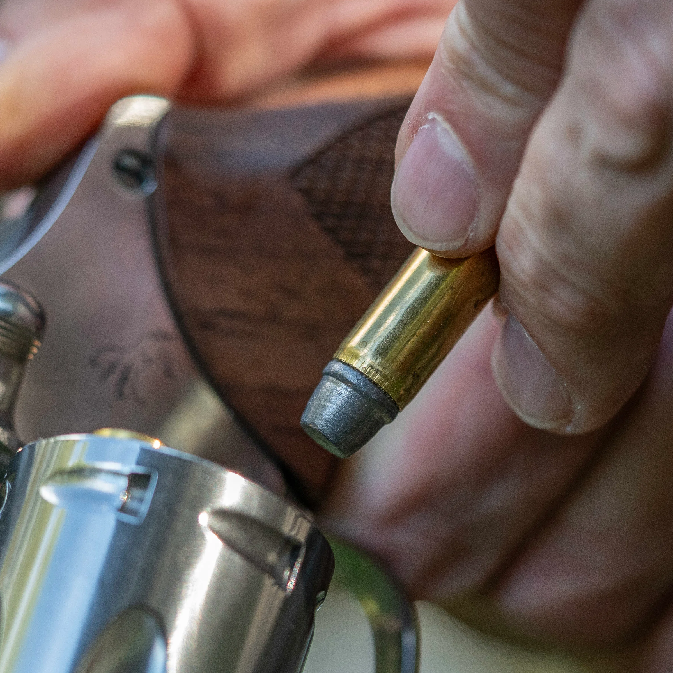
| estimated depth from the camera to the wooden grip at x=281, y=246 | 213 millimetres. |
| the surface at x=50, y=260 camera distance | 205 millimetres. |
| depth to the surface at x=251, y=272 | 213 millimetres. |
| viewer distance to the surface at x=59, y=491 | 172 millimetres. |
